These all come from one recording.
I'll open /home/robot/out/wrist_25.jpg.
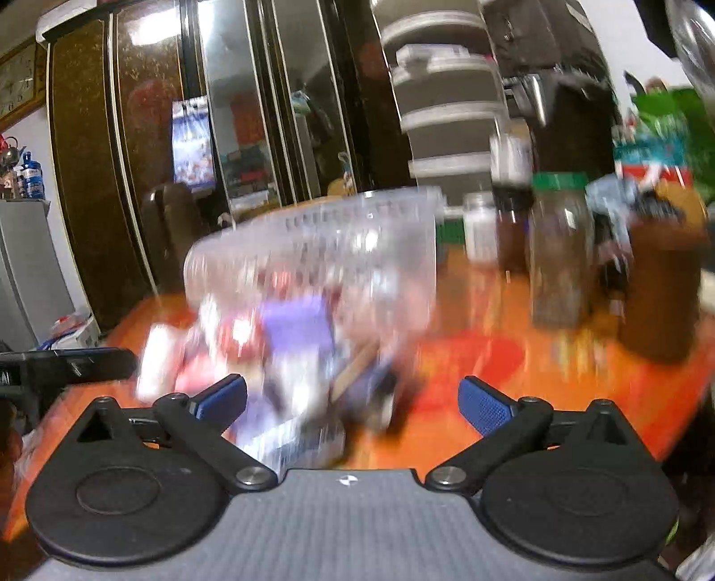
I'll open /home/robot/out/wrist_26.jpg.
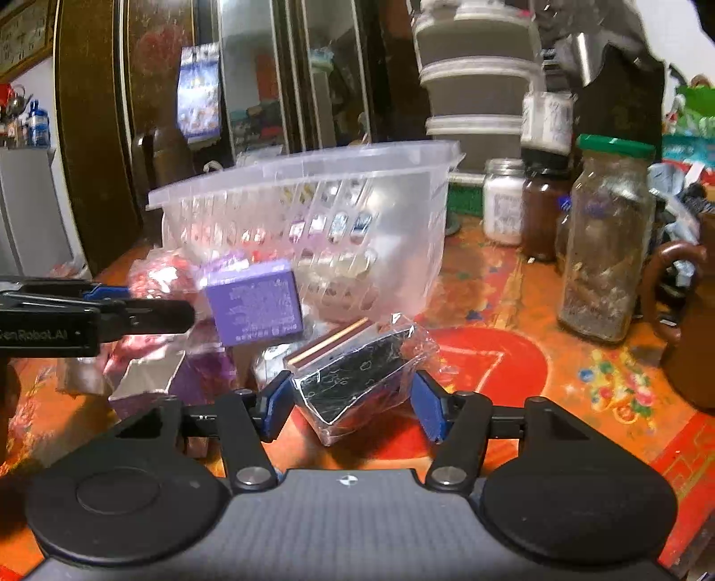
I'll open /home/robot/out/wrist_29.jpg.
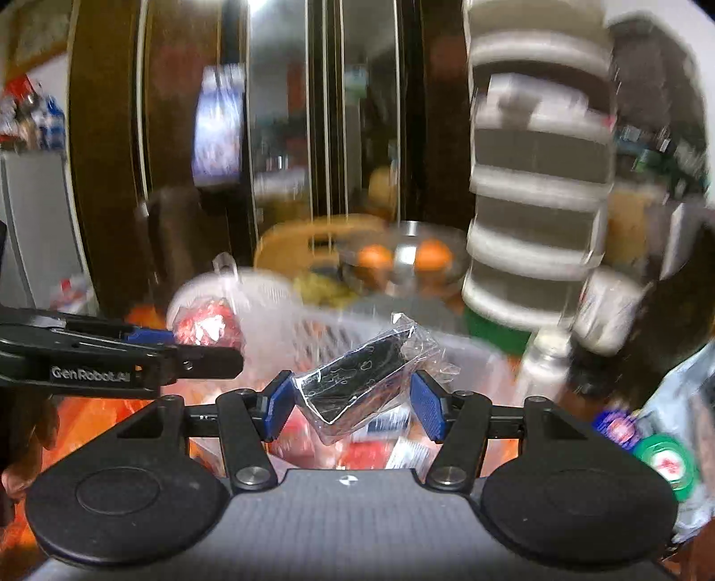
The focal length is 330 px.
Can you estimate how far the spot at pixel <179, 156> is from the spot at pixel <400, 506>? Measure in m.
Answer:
1.183
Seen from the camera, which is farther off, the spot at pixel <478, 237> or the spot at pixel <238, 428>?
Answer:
spot at pixel <478, 237>
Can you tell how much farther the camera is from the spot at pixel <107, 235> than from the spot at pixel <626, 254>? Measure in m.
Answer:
0.366
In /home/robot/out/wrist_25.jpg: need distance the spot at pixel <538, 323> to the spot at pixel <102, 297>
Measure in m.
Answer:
1.453
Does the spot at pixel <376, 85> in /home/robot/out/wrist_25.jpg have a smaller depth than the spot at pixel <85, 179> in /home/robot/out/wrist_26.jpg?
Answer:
No
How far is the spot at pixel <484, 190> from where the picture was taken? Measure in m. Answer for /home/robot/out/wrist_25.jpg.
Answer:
0.575
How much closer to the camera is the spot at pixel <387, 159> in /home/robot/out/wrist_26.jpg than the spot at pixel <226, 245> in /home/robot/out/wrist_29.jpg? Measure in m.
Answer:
0.877
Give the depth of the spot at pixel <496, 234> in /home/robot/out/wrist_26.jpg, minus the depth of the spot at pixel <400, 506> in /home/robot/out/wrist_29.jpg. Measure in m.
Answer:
0.342
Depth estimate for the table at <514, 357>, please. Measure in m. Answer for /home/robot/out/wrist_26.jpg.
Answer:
0.207
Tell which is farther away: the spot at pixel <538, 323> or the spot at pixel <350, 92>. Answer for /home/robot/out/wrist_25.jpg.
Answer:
spot at pixel <350, 92>
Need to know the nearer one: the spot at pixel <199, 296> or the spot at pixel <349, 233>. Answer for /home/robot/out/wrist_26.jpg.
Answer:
spot at pixel <199, 296>
